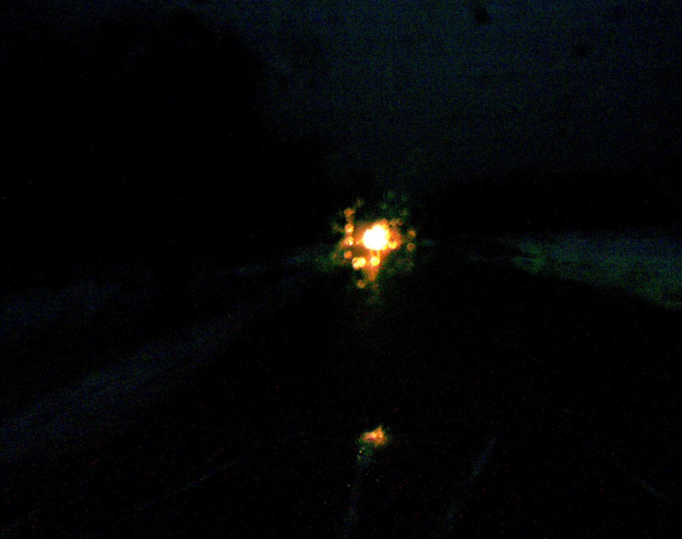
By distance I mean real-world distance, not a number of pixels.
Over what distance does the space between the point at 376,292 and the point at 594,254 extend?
14935 millimetres

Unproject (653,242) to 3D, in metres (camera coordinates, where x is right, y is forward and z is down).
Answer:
(18.79, 21.15, -1.57)

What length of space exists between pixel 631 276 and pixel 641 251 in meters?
6.34

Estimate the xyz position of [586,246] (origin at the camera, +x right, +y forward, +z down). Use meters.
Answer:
(15.26, 22.26, -1.39)

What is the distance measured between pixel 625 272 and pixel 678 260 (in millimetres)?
2779

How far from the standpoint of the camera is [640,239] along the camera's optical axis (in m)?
24.4

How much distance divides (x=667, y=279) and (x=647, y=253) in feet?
21.8

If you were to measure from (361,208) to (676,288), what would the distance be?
67.0 meters

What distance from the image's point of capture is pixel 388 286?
11814 mm

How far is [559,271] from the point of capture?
16.9 metres

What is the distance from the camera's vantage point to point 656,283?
11157mm

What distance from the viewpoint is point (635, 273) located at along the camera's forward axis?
44.3 feet

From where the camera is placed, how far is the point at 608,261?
1634 centimetres

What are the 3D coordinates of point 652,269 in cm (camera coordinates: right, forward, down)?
(1157, 1317, 4)

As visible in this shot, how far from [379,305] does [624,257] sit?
46.4 ft

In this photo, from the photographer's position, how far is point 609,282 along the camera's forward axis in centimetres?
1292

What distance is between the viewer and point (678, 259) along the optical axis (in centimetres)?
1436

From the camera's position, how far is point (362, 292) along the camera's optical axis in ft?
36.1
